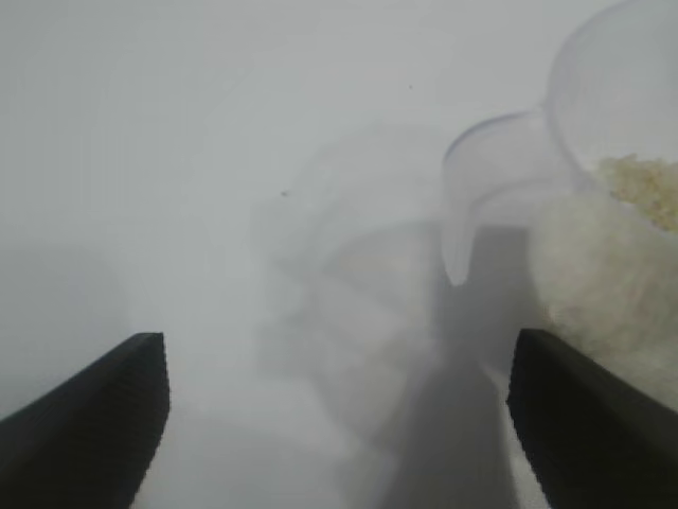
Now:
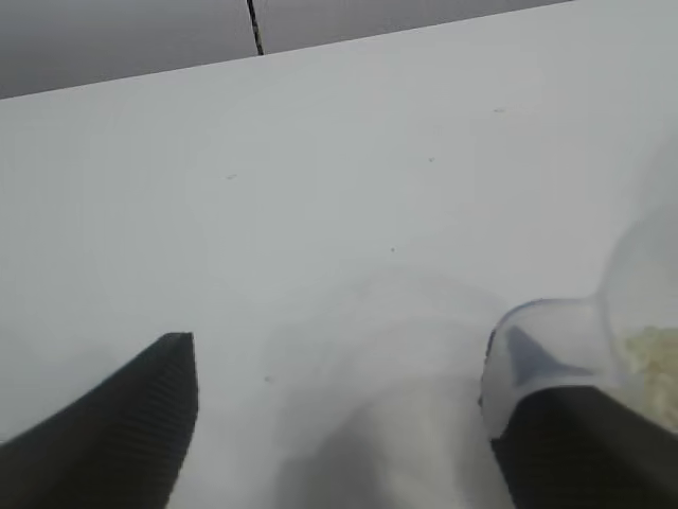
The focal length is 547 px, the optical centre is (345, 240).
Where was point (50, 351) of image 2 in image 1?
[93, 174]
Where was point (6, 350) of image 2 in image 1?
[55, 173]
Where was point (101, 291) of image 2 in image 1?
[137, 125]
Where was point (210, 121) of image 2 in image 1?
out of view
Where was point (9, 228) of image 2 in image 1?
[54, 74]
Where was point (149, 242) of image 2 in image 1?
[182, 83]
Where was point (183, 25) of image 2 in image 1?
out of view
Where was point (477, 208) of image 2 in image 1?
[506, 46]
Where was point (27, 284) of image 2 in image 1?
[71, 120]
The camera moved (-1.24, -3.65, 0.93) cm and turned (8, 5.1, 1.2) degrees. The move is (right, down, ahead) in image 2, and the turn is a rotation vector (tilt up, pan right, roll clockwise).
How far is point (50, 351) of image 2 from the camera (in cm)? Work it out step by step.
Same point in image 1: (93, 174)
Lens distortion: small
With the camera's turn undone = (93, 174) rotated by (-8, -5.1, -1.2) degrees = (33, 255)
Shift in y = 255 - 351 = -96 px
Pixels from centre = 255 - 240 = 15 px
Depth = (focal length · move down - pixels from centre · move ahead) / shift = (547 · (-3.65) - 15 · 0.93) / (-96) = (-1996.55 - 13.95) / (-96) = -2010.5 / (-96) = 20.9 cm
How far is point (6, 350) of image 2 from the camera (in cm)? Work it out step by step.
Same point in image 1: (55, 173)
Lens distortion: small
With the camera's turn undone = (55, 173) rotated by (-8, -5.1, -1.2) degrees = (-9, 255)
Shift in y = 255 - 350 = -95 px
Pixels from centre = 255 - 240 = 15 px
Depth = (focal length · move down - pixels from centre · move ahead) / shift = (547 · (-3.65) - 15 · 0.93) / (-95) = (-1996.55 - 13.95) / (-95) = -2010.5 / (-95) = 21.2 cm
